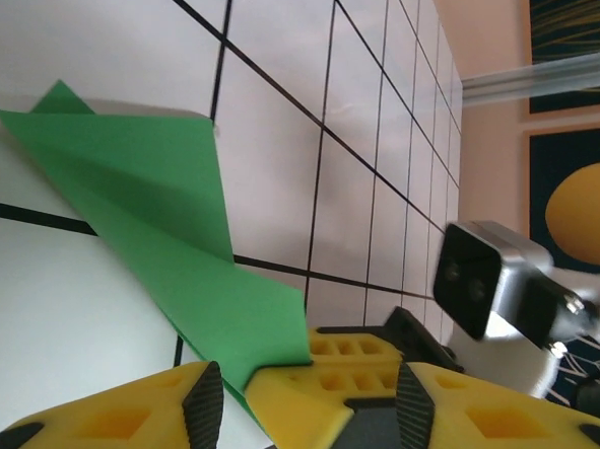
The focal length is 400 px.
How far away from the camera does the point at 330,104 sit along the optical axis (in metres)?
0.283

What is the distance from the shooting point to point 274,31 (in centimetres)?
22.6

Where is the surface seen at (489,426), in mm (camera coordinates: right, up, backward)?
(34, -36, -70)

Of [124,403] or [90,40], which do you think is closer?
[124,403]

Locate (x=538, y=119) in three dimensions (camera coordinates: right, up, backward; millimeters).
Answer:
(442, 195, -738)

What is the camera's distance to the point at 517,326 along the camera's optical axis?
0.154 m

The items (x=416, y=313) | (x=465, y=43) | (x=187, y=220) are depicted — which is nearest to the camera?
(x=187, y=220)

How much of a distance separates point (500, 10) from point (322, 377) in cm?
65.4

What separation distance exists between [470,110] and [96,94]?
79.6 centimetres

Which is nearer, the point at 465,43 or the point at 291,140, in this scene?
the point at 291,140

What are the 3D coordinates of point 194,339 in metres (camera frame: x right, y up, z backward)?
(-0.040, -0.044, -0.151)

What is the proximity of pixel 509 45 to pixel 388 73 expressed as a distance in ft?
1.383

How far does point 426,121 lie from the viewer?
512 mm

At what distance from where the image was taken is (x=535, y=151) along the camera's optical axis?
0.727m

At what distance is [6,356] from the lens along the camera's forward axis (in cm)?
11.2

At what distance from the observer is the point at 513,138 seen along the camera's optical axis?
749mm

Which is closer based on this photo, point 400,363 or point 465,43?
point 400,363

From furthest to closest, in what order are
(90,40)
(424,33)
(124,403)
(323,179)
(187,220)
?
(424,33) → (323,179) → (187,220) → (90,40) → (124,403)

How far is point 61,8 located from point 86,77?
0.81 inches

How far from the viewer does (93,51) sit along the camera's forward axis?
0.446 ft

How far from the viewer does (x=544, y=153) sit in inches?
28.34

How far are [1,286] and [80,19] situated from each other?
87 millimetres
